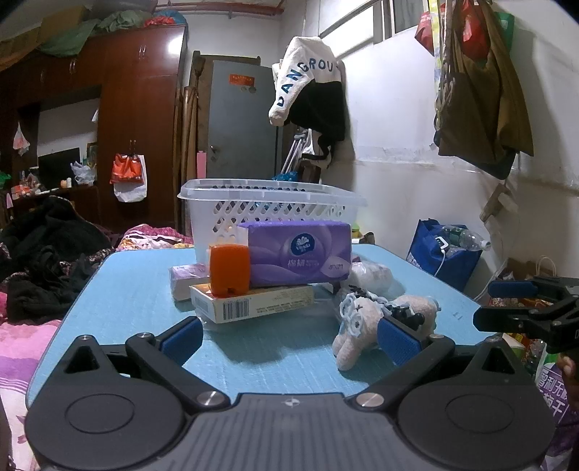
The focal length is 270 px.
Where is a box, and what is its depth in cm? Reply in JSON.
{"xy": [250, 304], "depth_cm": 25.6}
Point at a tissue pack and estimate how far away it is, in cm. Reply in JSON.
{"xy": [299, 254], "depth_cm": 28.2}
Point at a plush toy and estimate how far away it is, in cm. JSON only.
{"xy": [366, 319], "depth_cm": 21.2}
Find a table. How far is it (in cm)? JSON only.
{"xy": [138, 279], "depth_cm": 35.9}
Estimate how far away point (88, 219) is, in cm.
208.7
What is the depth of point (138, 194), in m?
2.123
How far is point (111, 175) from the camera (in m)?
2.033
